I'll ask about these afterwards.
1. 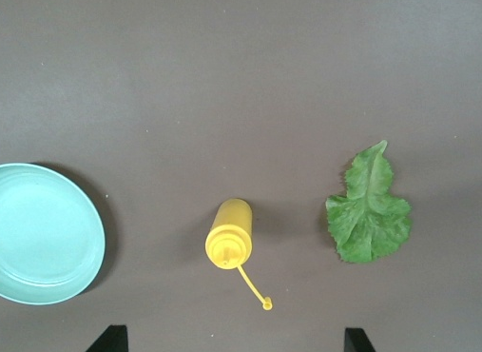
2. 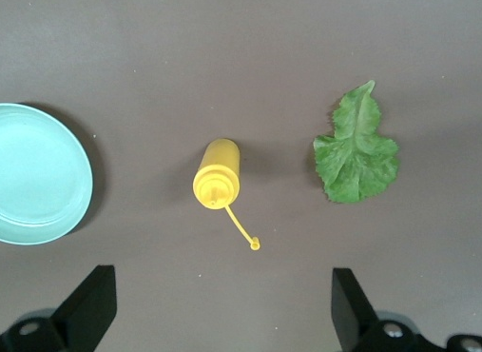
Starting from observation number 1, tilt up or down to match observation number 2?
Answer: Down.
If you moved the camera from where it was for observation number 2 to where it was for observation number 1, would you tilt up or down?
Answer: Up.
